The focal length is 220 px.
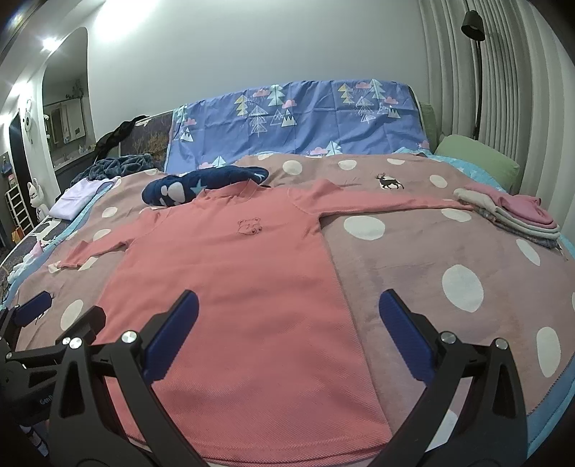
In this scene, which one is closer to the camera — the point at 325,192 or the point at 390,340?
the point at 390,340

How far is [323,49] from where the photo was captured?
3.379 feet

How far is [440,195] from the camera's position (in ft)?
1.769

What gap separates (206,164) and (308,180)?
2.119ft

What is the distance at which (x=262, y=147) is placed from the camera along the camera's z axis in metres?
1.093

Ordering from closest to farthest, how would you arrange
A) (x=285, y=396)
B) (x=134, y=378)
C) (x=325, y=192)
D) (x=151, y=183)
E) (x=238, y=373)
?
(x=134, y=378) < (x=285, y=396) < (x=238, y=373) < (x=325, y=192) < (x=151, y=183)

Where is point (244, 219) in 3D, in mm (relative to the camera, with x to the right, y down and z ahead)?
(-85, -14, 417)

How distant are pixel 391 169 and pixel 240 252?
614mm

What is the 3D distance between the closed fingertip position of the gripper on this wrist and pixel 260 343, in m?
0.112

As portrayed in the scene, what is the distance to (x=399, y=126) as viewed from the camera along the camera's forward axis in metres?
1.010

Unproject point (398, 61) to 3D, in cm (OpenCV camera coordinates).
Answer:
(74.3, -112.0, 103.4)

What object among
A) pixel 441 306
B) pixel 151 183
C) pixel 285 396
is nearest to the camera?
pixel 285 396

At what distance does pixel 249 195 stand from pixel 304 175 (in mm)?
276

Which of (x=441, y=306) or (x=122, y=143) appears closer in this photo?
(x=441, y=306)

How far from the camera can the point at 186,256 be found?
12.97 inches

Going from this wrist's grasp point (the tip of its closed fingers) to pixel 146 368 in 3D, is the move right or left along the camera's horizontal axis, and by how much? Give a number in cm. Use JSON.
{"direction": "left", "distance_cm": 5.1}

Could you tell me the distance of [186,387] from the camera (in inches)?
6.00

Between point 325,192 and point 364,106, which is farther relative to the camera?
point 364,106

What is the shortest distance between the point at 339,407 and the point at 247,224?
0.332m

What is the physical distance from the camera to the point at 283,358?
182 millimetres

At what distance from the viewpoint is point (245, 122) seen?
1.088 metres

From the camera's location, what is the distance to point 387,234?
318 millimetres

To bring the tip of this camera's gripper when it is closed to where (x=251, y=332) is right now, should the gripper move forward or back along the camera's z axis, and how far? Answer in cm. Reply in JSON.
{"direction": "forward", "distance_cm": 8.2}

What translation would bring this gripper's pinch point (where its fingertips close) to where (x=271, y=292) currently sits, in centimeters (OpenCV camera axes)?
(-2.2, 4.3, 12.7)

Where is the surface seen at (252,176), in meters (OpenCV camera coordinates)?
(-0.094, -0.130, 0.555)

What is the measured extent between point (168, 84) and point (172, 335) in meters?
1.671

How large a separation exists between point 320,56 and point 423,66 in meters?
0.781
